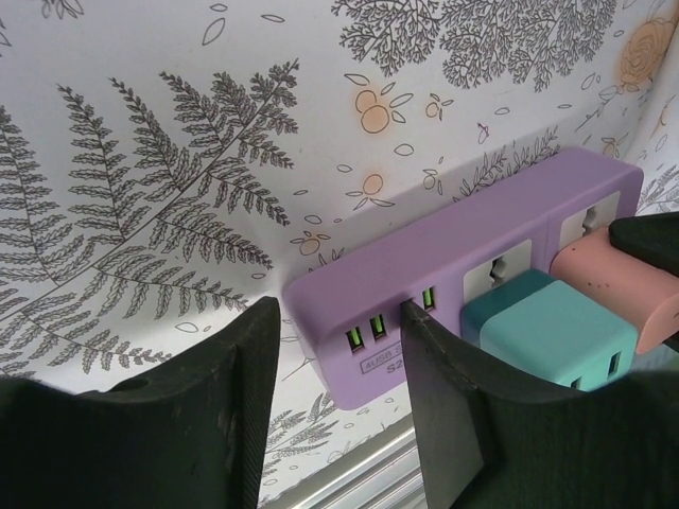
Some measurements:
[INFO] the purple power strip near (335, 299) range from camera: 5.7 inches.
